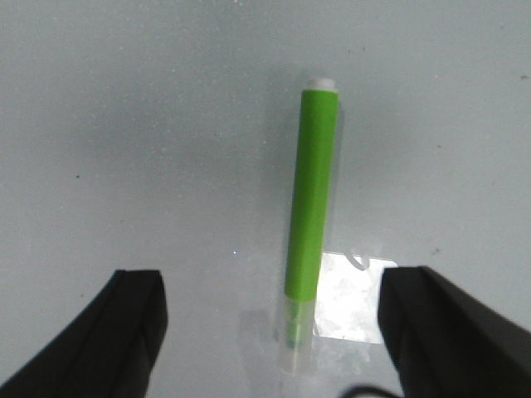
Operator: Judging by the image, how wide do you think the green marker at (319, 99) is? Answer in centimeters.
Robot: 1.5 cm
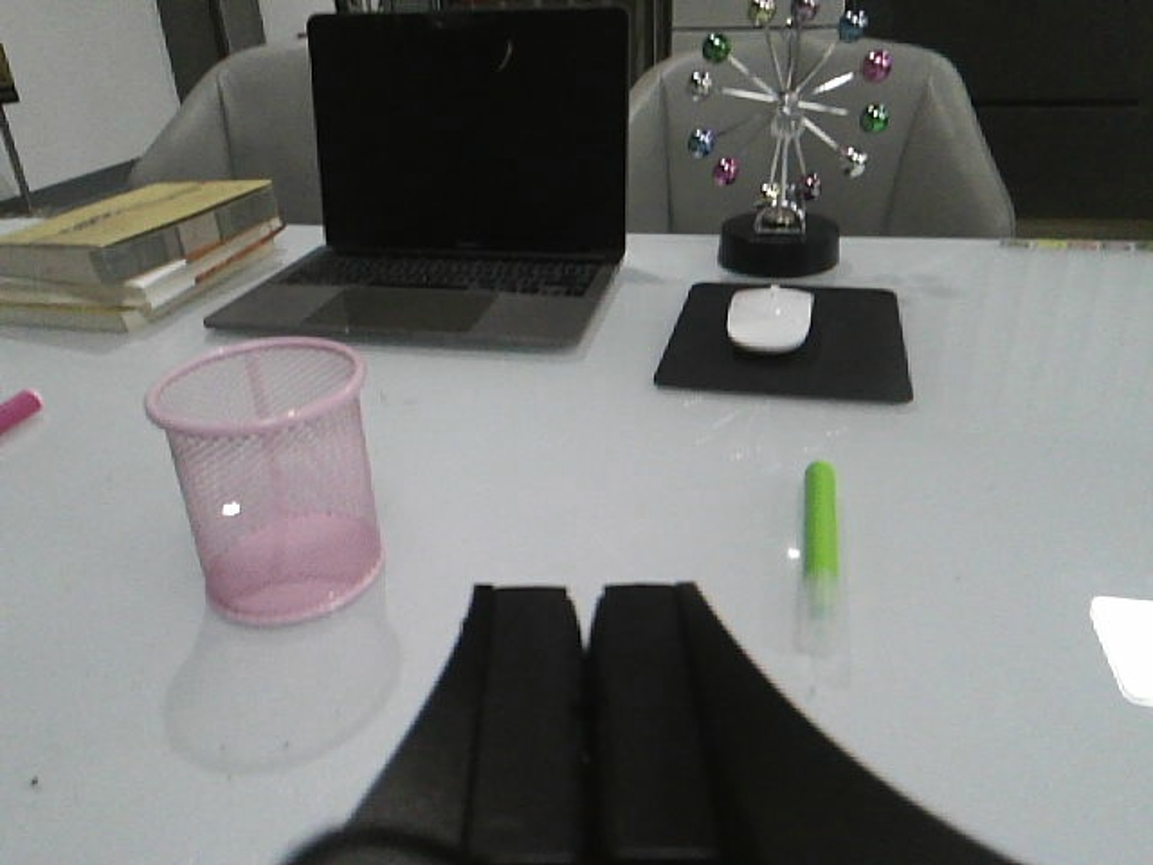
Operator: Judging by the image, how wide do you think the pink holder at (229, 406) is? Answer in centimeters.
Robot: 7.6 cm
